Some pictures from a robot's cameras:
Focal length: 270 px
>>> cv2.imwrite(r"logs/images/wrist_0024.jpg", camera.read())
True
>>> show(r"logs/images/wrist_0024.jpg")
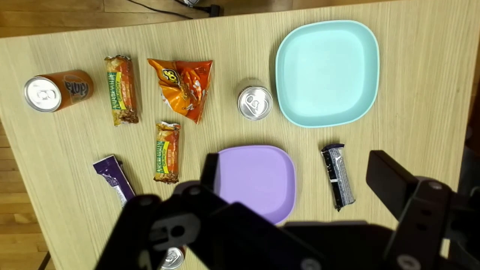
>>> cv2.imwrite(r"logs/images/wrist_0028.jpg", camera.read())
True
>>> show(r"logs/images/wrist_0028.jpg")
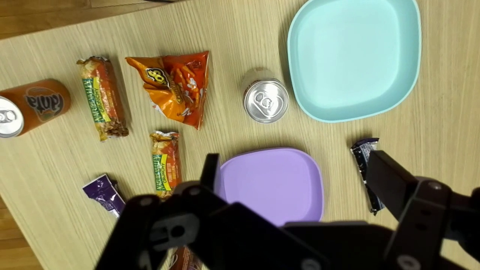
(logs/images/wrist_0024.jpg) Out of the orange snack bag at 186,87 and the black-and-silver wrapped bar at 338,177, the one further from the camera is the black-and-silver wrapped bar.
